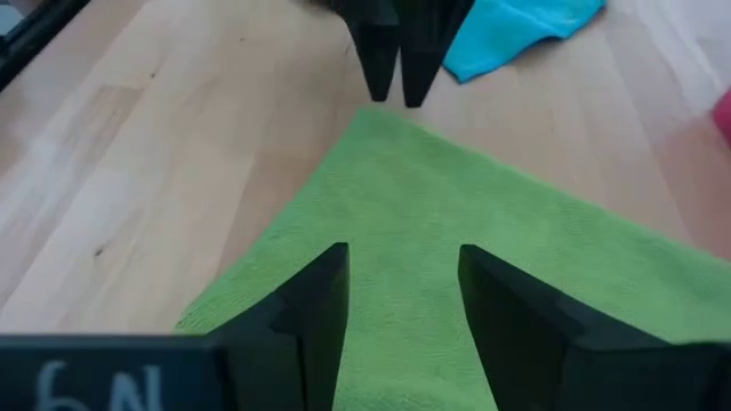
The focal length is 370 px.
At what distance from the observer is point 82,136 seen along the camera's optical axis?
236mm

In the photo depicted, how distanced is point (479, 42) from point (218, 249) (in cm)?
26.4

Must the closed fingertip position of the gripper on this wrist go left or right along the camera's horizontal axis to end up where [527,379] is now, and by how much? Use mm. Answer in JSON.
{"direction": "right", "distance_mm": 20}

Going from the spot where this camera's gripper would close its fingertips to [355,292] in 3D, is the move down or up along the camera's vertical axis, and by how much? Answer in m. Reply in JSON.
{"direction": "down", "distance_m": 0.027}

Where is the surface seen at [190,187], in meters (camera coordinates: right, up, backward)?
(-0.105, 0.010, -0.222)

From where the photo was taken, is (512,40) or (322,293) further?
(512,40)

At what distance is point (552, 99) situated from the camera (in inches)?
11.58

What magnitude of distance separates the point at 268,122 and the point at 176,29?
0.443ft

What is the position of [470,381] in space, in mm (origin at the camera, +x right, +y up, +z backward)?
(49, -84, -175)

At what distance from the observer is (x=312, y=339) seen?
69 mm

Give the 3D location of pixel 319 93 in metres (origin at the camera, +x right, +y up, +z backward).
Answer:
(-0.035, 0.084, -0.276)

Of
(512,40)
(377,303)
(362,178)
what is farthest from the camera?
(512,40)

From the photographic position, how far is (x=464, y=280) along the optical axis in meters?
0.10

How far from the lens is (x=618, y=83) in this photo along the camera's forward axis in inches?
12.30

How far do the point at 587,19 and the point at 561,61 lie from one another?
67mm

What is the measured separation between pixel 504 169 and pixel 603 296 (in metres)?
0.10

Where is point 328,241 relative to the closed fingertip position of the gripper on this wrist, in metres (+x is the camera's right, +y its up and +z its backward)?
(-0.032, -0.002, -0.100)

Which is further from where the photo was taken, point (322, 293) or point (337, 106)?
point (337, 106)

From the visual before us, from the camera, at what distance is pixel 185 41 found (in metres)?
0.30

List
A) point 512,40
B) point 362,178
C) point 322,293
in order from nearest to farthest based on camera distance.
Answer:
1. point 322,293
2. point 362,178
3. point 512,40

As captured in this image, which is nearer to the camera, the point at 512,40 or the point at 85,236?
the point at 85,236

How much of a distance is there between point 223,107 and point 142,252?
115 millimetres

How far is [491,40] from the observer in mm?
314

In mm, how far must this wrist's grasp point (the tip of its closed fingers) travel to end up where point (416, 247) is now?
105

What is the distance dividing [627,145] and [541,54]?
0.11m

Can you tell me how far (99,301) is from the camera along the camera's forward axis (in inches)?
7.13

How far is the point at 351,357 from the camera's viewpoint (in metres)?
0.18
